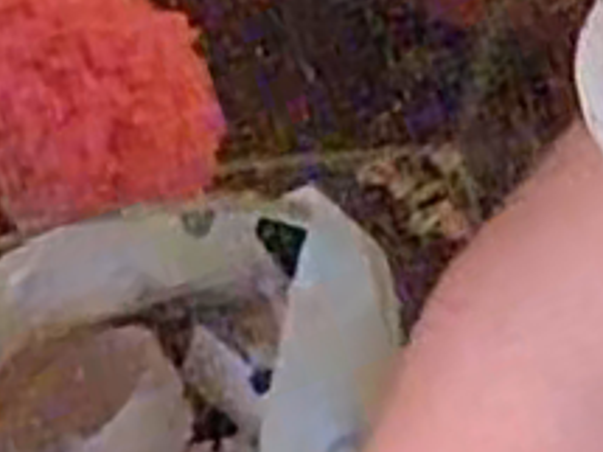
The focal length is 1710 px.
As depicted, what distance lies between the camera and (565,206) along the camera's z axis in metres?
0.325

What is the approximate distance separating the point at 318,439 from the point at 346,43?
1.142ft

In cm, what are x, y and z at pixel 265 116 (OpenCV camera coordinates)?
(-1.9, -5.6, 87.7)

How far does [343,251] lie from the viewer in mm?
593

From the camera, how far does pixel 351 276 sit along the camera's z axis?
1.942ft

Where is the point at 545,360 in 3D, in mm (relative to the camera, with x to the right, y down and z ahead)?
(44, 25, 319)

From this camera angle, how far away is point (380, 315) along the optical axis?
1.937ft

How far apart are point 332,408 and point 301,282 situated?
0.053m

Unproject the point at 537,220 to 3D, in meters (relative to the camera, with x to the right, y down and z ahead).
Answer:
(0.044, -0.001, 0.328)

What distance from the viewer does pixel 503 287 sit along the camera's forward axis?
326mm

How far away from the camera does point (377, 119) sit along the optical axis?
90.2cm

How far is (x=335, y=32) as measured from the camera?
858mm

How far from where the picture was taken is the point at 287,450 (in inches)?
21.92

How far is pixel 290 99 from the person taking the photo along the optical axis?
874 millimetres
